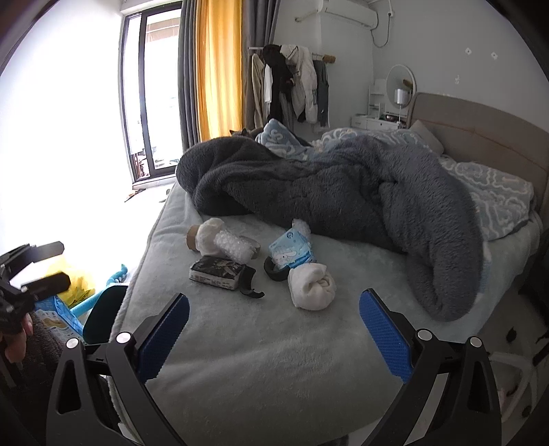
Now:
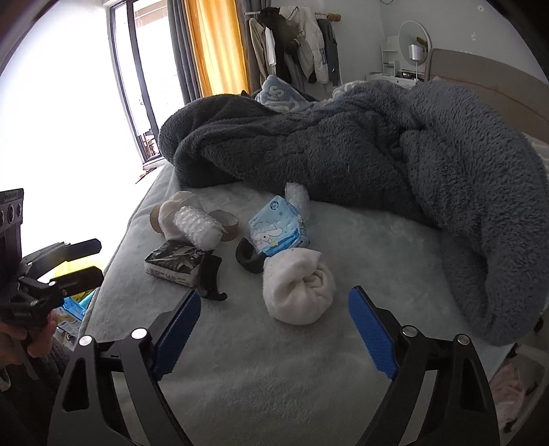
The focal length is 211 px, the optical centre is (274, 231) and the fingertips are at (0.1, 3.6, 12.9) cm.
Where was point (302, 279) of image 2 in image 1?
[316, 281]
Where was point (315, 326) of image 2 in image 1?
[324, 311]
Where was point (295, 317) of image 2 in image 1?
[314, 303]
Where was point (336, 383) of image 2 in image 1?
[342, 346]
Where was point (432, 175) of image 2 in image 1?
[399, 217]
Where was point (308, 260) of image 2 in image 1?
[321, 269]
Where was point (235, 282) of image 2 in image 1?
[265, 286]
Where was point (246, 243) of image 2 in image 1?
[270, 260]
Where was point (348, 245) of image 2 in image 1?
[339, 264]
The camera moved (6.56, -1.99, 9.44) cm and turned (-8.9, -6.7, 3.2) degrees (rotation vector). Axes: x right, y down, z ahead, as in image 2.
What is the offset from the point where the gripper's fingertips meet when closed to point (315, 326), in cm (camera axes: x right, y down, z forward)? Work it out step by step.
Match in image 1: (324, 311)
Lens distortion: small
With the camera's turn undone = (324, 311) rotated by (8.9, 6.7, -3.2) degrees = (352, 274)
Shift in y = 274 - 326 = -52 px
Pixels from centre = 274 - 231 = 43 px
Depth = (focal length * move down - pixels from centre * move ahead) / shift = (211 * (-1.99) - 43 * 9.44) / (-52) = (-419.89 - 405.92) / (-52) = -825.81 / (-52) = 15.9 cm
Right of the camera ~ 3.3 cm
Down from the camera ~ 7.8 cm
Offset = (right, down, depth) - fingertips = (3.3, 7.8, 15.9) - (0.1, 3.6, 12.9) = (3.2, 4.2, 3.0) cm
If I closed now, would that point be between the fingertips? no
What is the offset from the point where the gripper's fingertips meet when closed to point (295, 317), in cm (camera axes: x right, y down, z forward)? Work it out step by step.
Match in image 1: (314, 303)
Lens distortion: small
With the camera's turn undone = (314, 303) rotated by (8.9, 6.7, -3.2) degrees = (341, 267)
Shift in y = 267 - 317 = -50 px
Pixels from centre = 267 - 231 = 36 px
Depth = (focal length * move down - pixels from centre * move ahead) / shift = (211 * (-1.99) - 36 * 9.44) / (-50) = (-419.89 - 339.84) / (-50) = -759.73 / (-50) = 15.2 cm
Right of the camera ~ 1.6 cm
Down from the camera ~ 6.6 cm
Offset = (right, down, depth) - fingertips = (1.6, 6.6, 15.2) - (0.1, 3.6, 12.9) = (1.5, 3.0, 2.3) cm
If I closed now, would that point be between the fingertips? no
